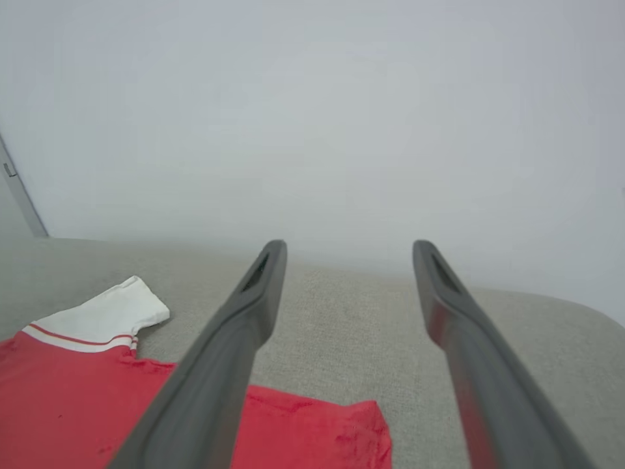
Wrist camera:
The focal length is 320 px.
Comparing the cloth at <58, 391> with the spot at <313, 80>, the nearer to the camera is the cloth at <58, 391>.
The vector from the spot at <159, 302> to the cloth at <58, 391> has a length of 135 mm.
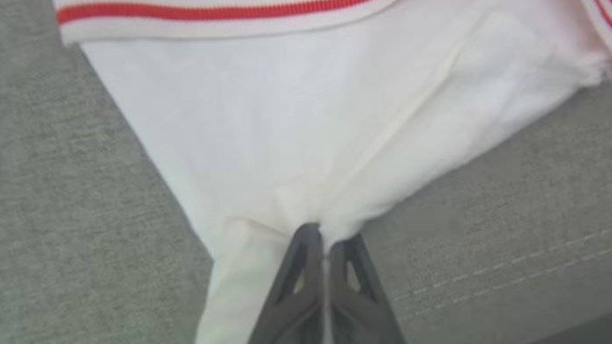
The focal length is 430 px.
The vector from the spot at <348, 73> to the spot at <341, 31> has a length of 12 mm.
